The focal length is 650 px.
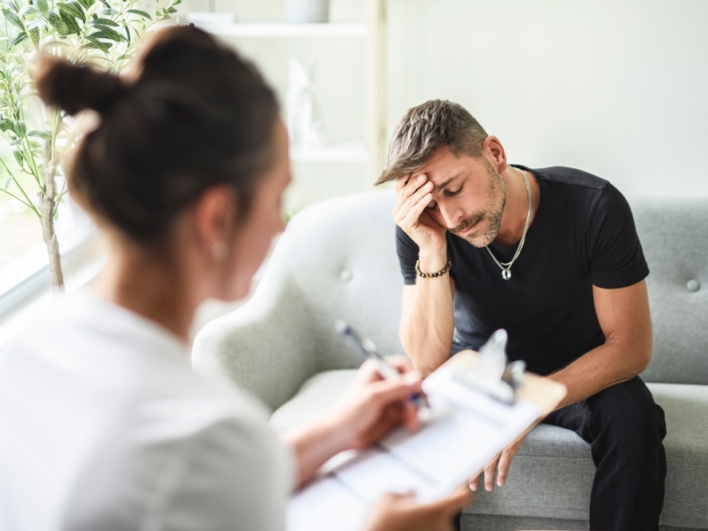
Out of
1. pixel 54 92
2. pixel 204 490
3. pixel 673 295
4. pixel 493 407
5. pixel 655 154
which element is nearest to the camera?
pixel 204 490

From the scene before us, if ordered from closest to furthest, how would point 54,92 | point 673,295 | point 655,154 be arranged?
point 54,92 → point 673,295 → point 655,154

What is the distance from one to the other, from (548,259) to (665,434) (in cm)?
47

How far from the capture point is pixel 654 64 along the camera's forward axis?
6.97 feet

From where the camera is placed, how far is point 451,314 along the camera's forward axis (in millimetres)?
1570

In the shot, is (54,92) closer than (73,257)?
Yes

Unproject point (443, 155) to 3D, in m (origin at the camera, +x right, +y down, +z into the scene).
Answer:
(0.20, -0.24, 1.43)

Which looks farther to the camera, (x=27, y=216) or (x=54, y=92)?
(x=27, y=216)

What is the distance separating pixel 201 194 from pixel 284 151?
0.13 metres

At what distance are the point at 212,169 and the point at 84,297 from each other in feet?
0.62

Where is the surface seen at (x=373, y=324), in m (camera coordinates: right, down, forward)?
(0.06, 0.18, 1.95)

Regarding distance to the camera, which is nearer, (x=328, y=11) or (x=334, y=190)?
(x=328, y=11)

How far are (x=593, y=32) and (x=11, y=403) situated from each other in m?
2.07

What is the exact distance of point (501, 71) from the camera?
2221mm

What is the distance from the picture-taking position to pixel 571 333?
1591 mm

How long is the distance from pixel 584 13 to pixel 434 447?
5.84ft

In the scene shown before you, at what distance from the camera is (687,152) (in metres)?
2.19

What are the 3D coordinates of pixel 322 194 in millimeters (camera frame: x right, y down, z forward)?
(-126, -282, 2603)

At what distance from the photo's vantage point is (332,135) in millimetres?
2427

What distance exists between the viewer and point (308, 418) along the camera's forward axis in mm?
1620

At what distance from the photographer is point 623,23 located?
6.90 feet

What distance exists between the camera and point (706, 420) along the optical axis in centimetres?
158

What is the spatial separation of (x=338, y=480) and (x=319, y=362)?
1.17 metres
